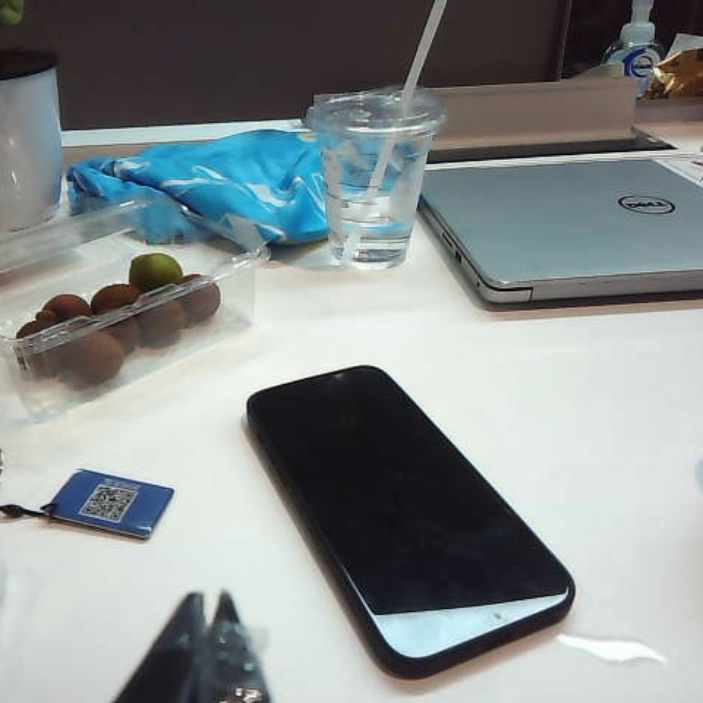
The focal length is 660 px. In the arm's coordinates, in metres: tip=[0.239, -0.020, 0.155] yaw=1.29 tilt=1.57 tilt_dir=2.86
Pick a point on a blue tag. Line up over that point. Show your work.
Blue tag: at (110, 503)
Spot straight below the gripper: below the image
Offset right in the image ≈ -0.069 m
Offset up in the image ≈ 0.161 m
Image right, in the arm's axes = (cos(yaw), sin(yaw)) = (cos(1.29), sin(1.29)) = (0.277, 0.961)
Image up, in the arm's axes = (-sin(yaw), cos(yaw)) = (-0.961, 0.277)
Move = offset right * image right + offset up * image up = -0.069 * (0.277, 0.961) + 0.161 * (-0.961, 0.277) = (-0.174, -0.022) m
Goal = tip + move = (0.239, -0.020) + (-0.174, -0.022) = (0.065, -0.042) m
Distance to move = sqrt((-0.174)^2 + (-0.022)^2) = 0.175 m
Lined up to begin with (within 0.02 m)? 0.175 >= 0.02, so no
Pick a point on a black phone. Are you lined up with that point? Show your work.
Black phone: at (399, 506)
Spot straight below the gripper: below the image
Offset right in the image ≈ 0.056 m
Offset up in the image ≈ 0.152 m
Image right, in the arm's axes = (cos(yaw), sin(yaw)) = (cos(1.29), sin(1.29)) = (0.277, 0.961)
Image up, in the arm's axes = (-sin(yaw), cos(yaw)) = (-0.961, 0.277)
Move = offset right * image right + offset up * image up = 0.056 * (0.277, 0.961) + 0.152 * (-0.961, 0.277) = (-0.131, 0.096) m
Goal = tip + move = (0.239, -0.020) + (-0.131, 0.096) = (0.108, 0.076) m
Distance to move = sqrt((-0.131)^2 + 0.096^2) = 0.162 m
Lined up (within 0.02 m)? 0.162 >= 0.02, so no
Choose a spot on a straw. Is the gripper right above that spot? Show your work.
Straw: at (375, 177)
Spot straight below the gripper: below the image
Offset right in the image ≈ 0.075 m
Offset up in the image ≈ 0.384 m
Image right, in the arm's axes = (cos(yaw), sin(yaw)) = (cos(1.29), sin(1.29)) = (0.277, 0.961)
Image up, in the arm's axes = (-sin(yaw), cos(yaw)) = (-0.961, 0.277)
Move = offset right * image right + offset up * image up = 0.075 * (0.277, 0.961) + 0.384 * (-0.961, 0.277) = (-0.348, 0.178) m
Goal = tip + move = (0.239, -0.020) + (-0.348, 0.178) = (-0.109, 0.158) m
Distance to move = sqrt((-0.348)^2 + 0.178^2) = 0.391 m
Lined up (within 0.02 m)? 0.391 >= 0.02, so no
